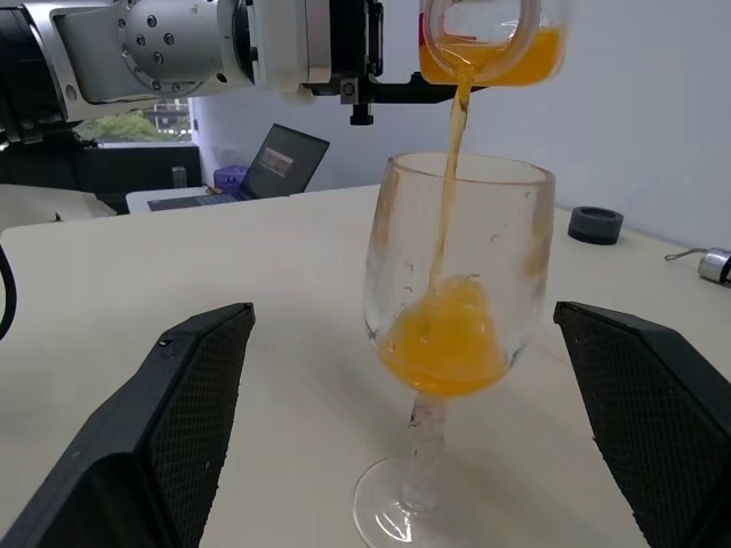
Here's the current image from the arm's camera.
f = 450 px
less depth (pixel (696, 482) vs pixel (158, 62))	pixel (696, 482)
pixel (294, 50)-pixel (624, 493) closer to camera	pixel (624, 493)
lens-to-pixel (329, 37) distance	0.21 m
